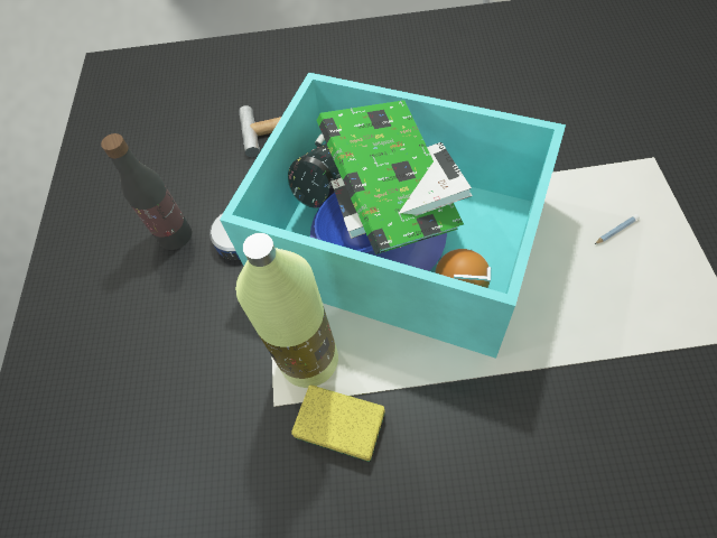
[request] Are the camera and the point at 102,21 less than 600 centimetres apart?
[reply] yes
[request] So how far is the book located at 384,172 from the sponge located at 338,423, in cm?
[reply] 34.5 centimetres
[request] In terms of depth, which comes first from the camera: the point at 527,104 or the sponge located at 338,423?
[reply] the sponge located at 338,423
[request] the depth at the bottle located at 148,195, in cm?
[reply] 81.4 centimetres
[request] Estimate the distance from the camera to the book located at 384,172. (in cm)
[reply] 75.0 centimetres
